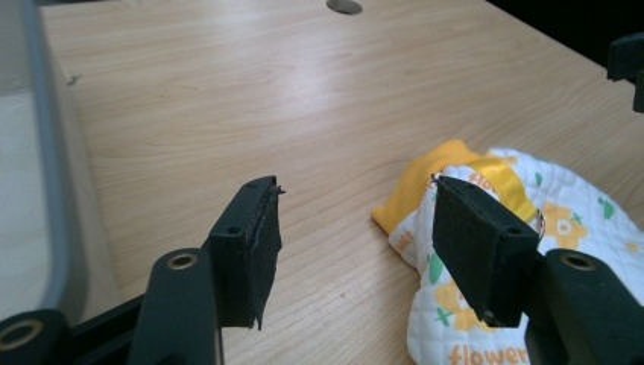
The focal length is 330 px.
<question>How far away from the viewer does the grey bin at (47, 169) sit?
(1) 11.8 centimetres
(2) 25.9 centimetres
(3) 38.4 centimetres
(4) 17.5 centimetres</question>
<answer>1</answer>
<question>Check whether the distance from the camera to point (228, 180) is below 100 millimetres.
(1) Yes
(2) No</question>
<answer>2</answer>
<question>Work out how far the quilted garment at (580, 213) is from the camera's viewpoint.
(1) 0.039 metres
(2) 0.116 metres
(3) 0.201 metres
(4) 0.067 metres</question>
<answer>3</answer>
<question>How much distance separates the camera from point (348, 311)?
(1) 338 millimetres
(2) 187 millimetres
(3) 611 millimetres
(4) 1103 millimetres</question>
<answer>2</answer>
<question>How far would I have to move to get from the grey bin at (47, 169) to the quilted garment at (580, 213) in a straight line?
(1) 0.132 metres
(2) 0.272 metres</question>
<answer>2</answer>
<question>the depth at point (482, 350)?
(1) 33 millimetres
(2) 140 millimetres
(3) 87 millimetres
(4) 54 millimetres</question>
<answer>2</answer>
